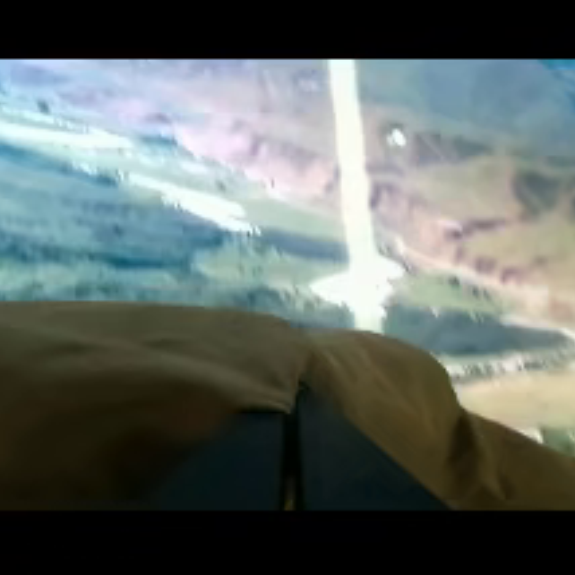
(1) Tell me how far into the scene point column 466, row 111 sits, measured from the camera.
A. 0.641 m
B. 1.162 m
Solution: A
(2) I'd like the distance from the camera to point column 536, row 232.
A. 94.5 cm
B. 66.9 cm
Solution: B
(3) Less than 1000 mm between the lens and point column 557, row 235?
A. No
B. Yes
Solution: B
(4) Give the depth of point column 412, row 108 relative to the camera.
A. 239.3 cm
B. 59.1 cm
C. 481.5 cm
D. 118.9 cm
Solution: B
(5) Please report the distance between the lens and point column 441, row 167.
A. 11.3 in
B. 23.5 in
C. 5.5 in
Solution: B
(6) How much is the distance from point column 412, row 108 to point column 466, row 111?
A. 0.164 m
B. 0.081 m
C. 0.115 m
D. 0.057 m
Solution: B
